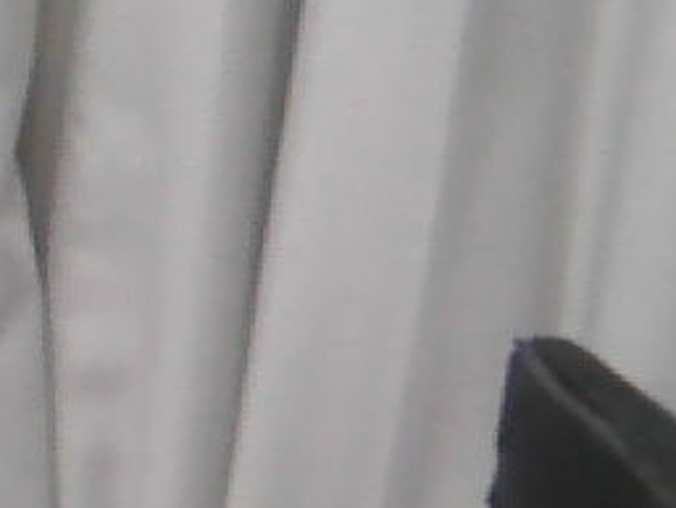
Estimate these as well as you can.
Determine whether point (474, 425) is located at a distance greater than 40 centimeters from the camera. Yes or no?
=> yes
